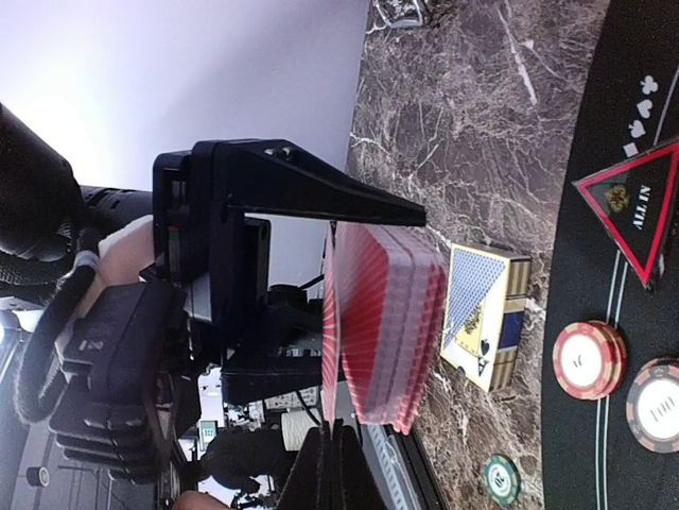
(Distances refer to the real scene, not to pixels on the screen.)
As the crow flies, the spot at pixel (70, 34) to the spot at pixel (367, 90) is 18.8 inches.
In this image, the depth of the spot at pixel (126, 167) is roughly 21.3 inches.
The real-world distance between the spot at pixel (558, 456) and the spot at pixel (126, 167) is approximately 26.3 inches.
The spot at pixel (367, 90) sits 18.4 inches from the camera.
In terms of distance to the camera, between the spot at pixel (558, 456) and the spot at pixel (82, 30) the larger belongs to the spot at pixel (82, 30).
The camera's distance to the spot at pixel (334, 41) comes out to 19.9 inches.
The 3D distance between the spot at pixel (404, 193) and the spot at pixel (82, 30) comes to 21.3 inches.
